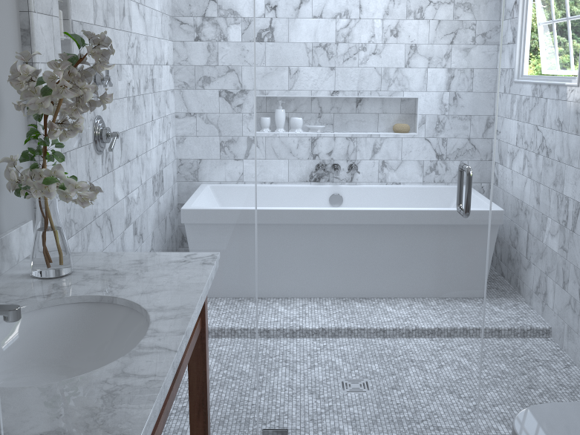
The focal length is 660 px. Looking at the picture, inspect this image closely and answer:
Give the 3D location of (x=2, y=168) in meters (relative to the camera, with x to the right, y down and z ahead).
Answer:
(-0.88, -0.15, 2.04)

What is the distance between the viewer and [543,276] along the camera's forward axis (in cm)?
529

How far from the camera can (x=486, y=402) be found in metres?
4.38

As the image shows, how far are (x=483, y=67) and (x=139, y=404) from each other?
594cm

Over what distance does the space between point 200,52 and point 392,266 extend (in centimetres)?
299

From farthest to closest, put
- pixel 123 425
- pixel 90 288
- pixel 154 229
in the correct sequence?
pixel 154 229
pixel 90 288
pixel 123 425

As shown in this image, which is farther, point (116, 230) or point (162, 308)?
point (116, 230)

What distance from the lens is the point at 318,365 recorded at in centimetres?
459

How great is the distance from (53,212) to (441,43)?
531 centimetres

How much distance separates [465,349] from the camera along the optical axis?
4823mm

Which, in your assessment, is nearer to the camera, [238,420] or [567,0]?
[238,420]

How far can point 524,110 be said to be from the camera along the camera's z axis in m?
5.90

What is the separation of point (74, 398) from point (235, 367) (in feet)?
11.5

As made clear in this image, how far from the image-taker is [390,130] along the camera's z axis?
6.36m

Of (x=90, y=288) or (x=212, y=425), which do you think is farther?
(x=212, y=425)

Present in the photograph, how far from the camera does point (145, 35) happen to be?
6.11 m

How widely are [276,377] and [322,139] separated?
2551mm

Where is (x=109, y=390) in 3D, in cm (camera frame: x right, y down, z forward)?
(-35, 33, 130)

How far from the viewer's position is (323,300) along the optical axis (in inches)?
208

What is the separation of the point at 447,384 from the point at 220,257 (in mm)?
2107

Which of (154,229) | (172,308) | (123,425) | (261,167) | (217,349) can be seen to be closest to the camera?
(123,425)

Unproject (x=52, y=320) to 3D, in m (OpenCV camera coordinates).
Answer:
(-0.63, 0.27, 1.79)

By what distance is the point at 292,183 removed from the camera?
6211mm
